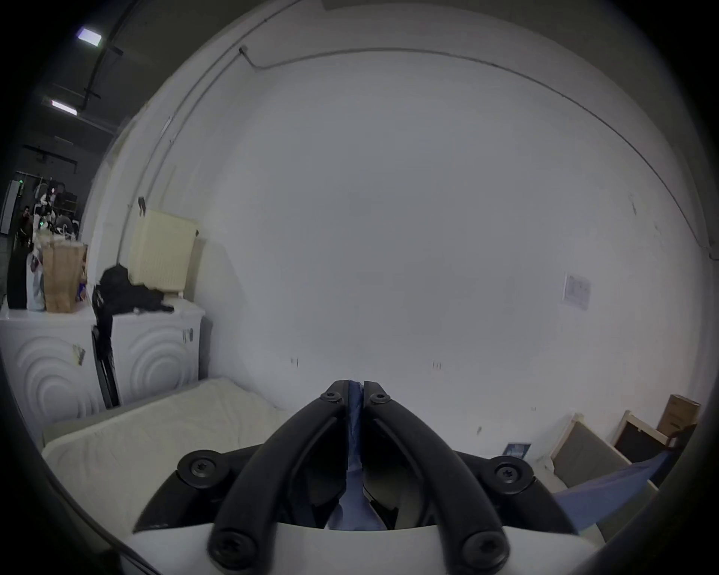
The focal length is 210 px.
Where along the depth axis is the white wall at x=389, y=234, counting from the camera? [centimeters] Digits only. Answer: 91.5
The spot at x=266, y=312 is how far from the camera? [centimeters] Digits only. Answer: 103.3
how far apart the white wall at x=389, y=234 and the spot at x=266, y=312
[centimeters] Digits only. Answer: 72.1
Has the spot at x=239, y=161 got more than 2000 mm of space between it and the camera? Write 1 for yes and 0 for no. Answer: 0
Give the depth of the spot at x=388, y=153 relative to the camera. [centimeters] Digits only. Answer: 92.7
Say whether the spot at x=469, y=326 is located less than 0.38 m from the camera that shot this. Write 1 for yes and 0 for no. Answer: 0
